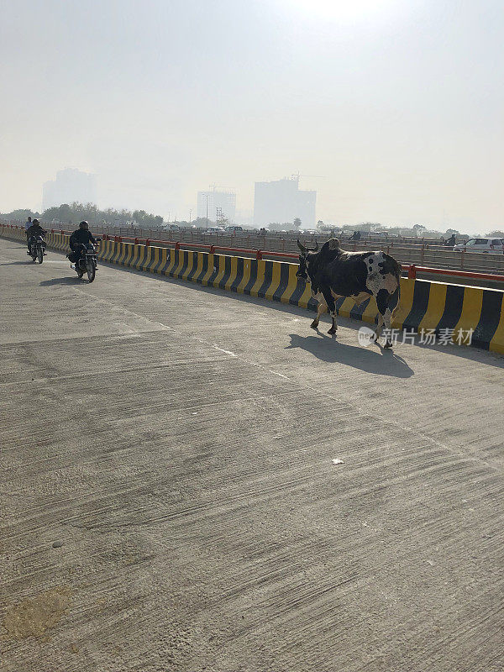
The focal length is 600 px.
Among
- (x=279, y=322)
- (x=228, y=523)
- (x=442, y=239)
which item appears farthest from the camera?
(x=442, y=239)

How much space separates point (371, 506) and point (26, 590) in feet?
7.80

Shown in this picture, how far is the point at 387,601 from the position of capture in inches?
130

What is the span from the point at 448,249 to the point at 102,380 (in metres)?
33.8

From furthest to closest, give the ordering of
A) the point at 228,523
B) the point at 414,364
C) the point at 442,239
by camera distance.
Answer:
the point at 442,239 → the point at 414,364 → the point at 228,523

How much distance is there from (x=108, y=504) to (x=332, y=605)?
182 cm

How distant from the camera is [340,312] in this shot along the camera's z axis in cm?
1345

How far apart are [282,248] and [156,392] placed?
1325 inches

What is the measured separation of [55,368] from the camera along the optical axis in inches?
313

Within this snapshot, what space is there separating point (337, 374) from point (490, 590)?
189 inches

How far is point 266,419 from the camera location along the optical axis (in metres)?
6.16

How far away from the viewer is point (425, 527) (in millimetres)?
4113

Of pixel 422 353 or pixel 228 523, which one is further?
pixel 422 353

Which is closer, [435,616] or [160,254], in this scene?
[435,616]

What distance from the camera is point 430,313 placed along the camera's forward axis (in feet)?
38.1

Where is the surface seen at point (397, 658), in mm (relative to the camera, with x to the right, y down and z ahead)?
(707, 1563, 2904)

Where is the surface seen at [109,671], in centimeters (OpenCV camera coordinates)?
(-66, 155, 277)

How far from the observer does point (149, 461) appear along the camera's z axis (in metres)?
5.05

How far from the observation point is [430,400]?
7.04 m

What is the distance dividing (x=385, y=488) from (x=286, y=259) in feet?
101

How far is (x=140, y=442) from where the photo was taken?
5.46 metres

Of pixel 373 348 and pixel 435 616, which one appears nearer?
pixel 435 616

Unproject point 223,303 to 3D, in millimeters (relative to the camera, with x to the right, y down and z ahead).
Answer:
(-705, -810, 14992)
